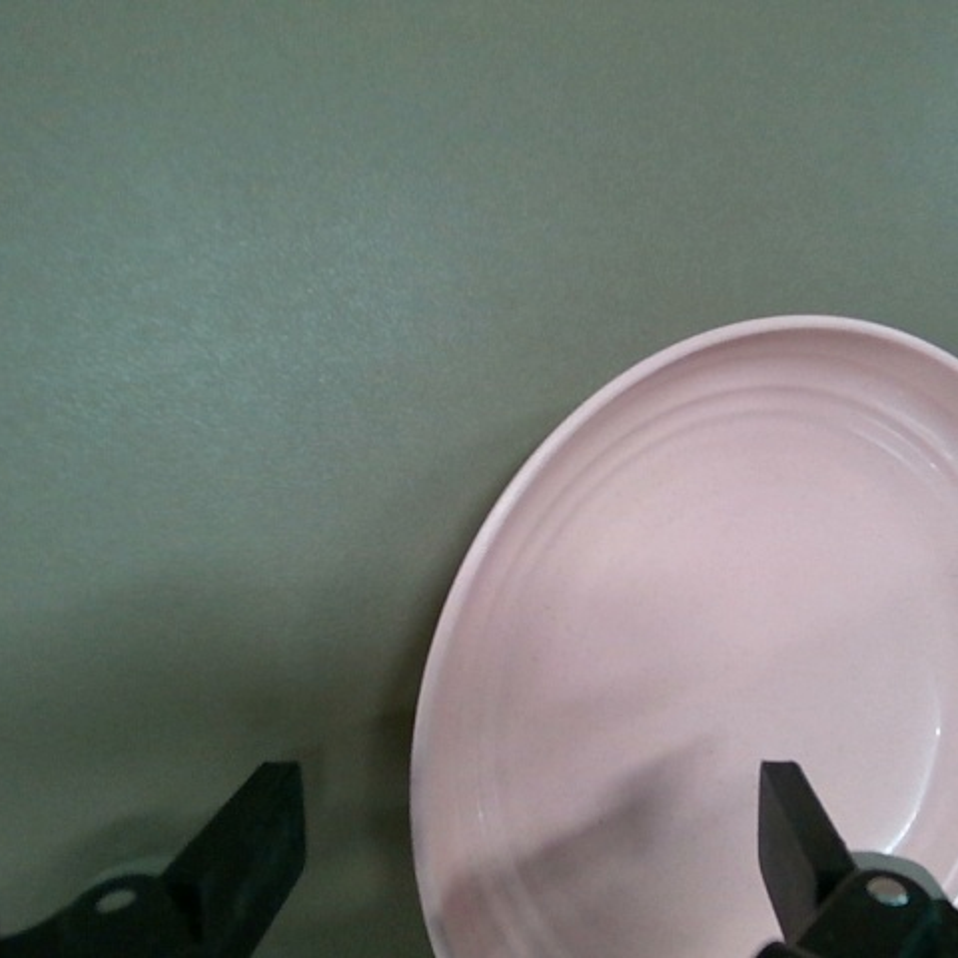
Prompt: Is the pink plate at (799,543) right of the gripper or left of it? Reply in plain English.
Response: Compared with the jaws, the pink plate at (799,543) is off to the right.

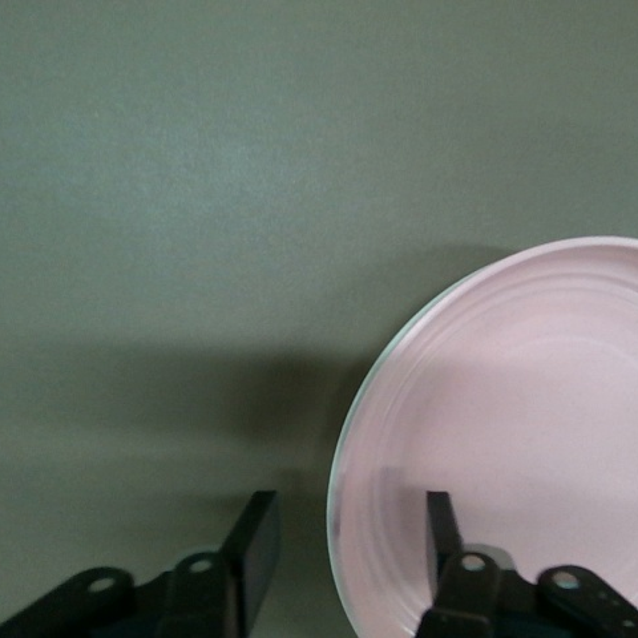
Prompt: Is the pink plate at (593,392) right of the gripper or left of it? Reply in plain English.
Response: Compared with the jaws, the pink plate at (593,392) is off to the right.

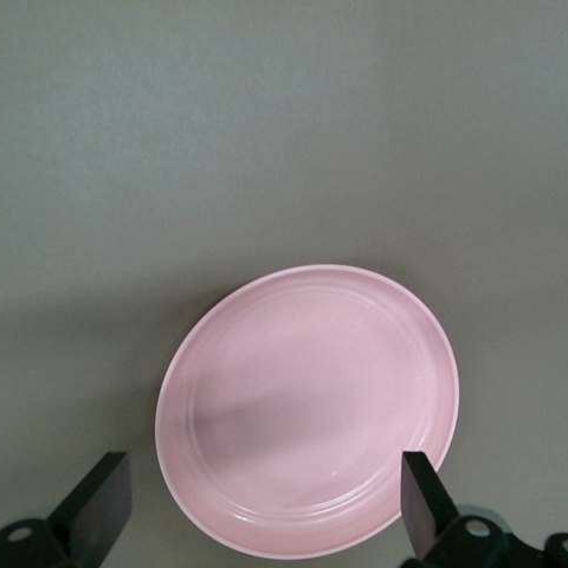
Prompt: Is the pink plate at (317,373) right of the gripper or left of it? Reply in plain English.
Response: Compared with the jaws, the pink plate at (317,373) is off to the right.

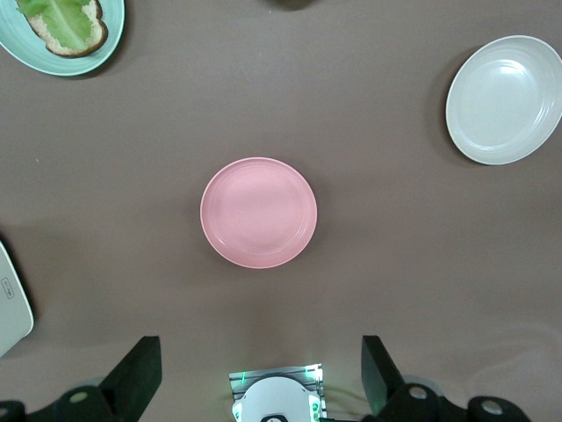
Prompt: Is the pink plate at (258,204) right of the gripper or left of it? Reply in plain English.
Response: Compared with the jaws, the pink plate at (258,204) is off to the left.

